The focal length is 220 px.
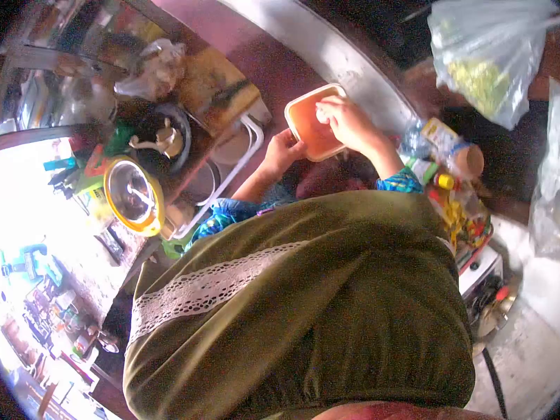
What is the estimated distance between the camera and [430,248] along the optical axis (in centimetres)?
25.4

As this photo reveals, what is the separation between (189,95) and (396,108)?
2.584 ft

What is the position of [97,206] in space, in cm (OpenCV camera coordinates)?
(-65.6, -0.6, 56.9)

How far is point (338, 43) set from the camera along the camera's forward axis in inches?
25.37

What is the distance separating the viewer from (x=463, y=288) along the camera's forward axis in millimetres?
664

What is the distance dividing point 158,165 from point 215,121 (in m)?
0.203

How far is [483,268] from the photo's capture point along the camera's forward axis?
2.029 ft

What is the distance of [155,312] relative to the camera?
0.569 ft

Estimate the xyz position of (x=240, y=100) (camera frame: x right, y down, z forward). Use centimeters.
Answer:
(-10.6, -28.5, 51.0)

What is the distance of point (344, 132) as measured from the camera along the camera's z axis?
0.326m

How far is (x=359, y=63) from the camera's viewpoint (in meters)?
0.669

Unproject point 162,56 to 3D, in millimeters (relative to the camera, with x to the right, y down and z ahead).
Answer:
(-324, -406, 405)

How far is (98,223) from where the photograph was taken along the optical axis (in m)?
0.603

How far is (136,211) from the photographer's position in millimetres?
569
